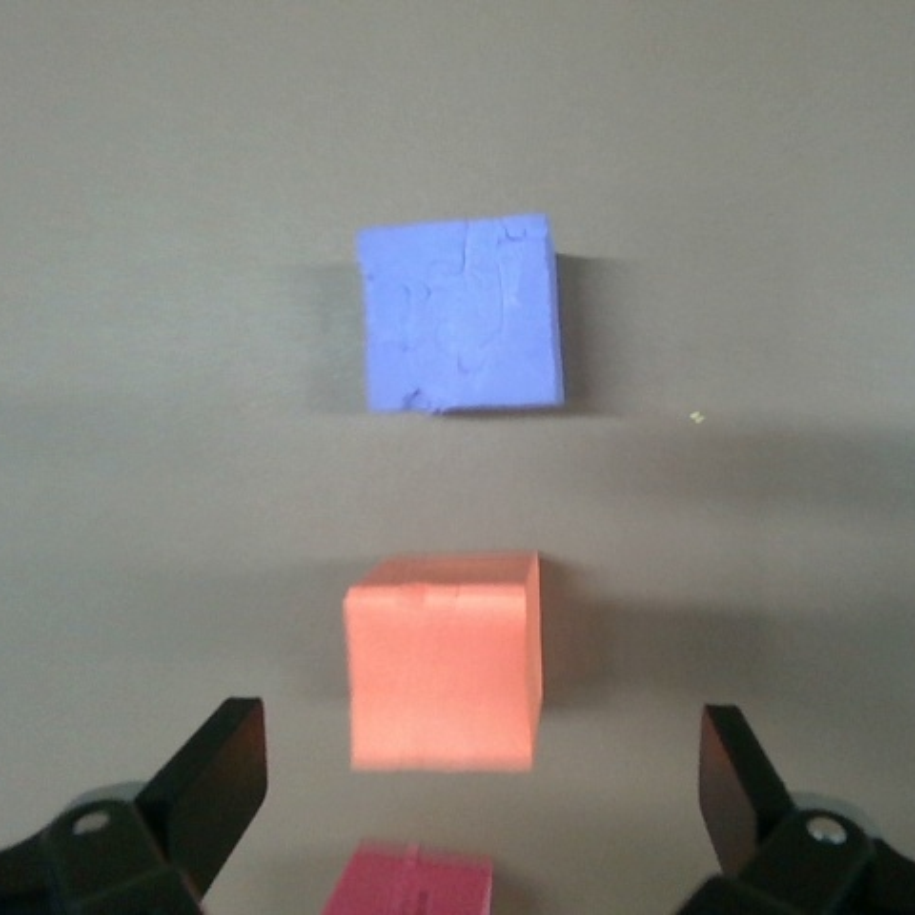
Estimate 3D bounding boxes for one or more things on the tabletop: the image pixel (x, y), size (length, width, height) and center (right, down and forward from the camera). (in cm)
orange cube: [445, 650], [6.4, 6.4, 5.9], [0.0, 7.0, 27.5] cm

